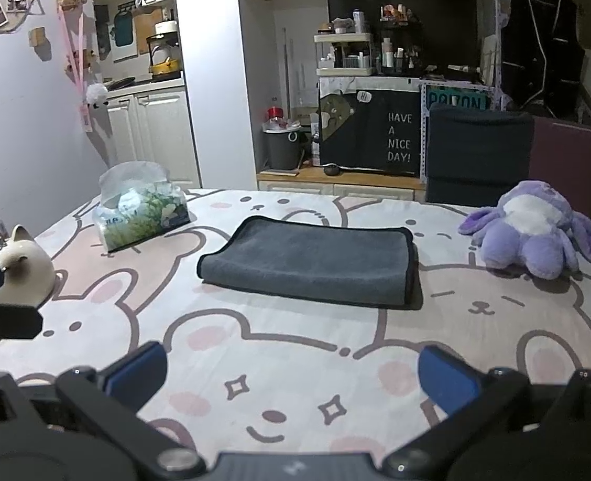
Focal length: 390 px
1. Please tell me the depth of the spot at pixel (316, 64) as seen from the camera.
2.46 metres
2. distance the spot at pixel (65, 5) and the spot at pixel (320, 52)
1.51 metres
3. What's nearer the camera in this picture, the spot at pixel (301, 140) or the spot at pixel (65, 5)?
the spot at pixel (65, 5)
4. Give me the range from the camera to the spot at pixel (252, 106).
2.31 metres
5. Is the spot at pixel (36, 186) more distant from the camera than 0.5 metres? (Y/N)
Y
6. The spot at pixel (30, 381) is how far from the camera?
0.38 metres
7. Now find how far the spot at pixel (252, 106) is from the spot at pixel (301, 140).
0.39 metres
